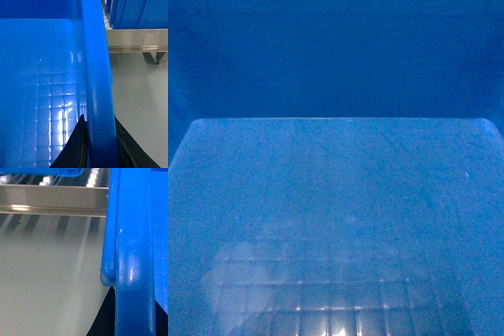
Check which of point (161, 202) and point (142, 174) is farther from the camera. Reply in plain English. Point (161, 202) is deeper.
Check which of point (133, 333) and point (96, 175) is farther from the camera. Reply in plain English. Point (96, 175) is deeper.
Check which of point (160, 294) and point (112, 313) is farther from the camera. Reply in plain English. Point (160, 294) is deeper.
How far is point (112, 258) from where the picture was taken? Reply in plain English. Estimated at 7.1 cm.
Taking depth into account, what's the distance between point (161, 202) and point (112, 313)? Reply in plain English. Somewhere around 23.1 cm.
